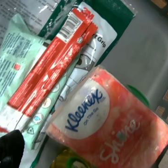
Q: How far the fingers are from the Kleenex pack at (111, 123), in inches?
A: 0.5 in
